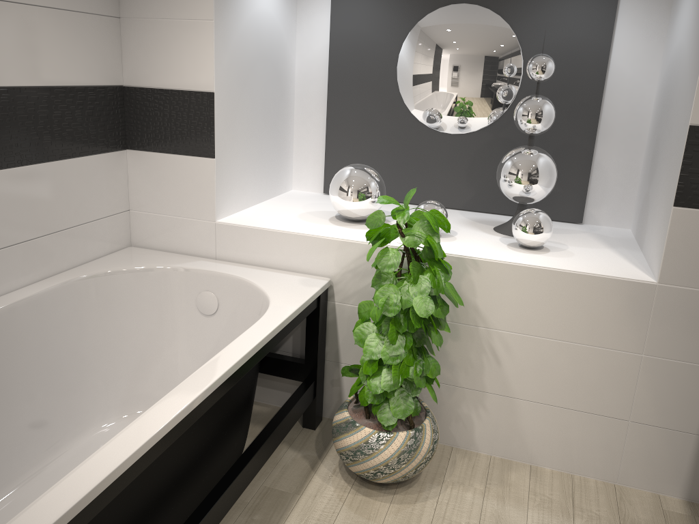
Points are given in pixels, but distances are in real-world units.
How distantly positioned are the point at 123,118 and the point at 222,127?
457 mm

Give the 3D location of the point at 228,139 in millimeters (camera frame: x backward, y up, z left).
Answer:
(-2682, 455, 537)

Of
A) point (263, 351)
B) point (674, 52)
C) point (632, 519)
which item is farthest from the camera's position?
point (674, 52)

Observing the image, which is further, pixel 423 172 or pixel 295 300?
pixel 423 172

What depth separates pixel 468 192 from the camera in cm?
311

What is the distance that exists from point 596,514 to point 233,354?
147 centimetres

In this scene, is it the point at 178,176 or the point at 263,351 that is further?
the point at 178,176

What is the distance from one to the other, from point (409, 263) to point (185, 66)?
4.13 ft

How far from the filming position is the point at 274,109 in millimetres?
3083

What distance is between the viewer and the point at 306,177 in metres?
3.41

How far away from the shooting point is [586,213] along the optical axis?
2.98 m

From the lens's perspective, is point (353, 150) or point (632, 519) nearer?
point (632, 519)

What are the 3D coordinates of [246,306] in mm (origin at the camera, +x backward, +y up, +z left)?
(-2482, -262, 421)

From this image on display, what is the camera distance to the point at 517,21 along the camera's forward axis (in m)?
2.84

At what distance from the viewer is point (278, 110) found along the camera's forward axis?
3.14 meters

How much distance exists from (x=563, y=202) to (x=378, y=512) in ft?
5.60

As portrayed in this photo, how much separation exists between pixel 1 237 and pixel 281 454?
1343mm

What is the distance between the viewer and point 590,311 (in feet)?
7.41

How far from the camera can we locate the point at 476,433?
8.29 ft

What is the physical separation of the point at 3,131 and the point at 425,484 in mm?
2008

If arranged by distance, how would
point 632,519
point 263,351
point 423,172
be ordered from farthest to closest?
point 423,172, point 632,519, point 263,351

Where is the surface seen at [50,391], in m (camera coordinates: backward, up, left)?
(-2.30, -0.57, 1.14)

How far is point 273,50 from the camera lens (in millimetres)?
2988
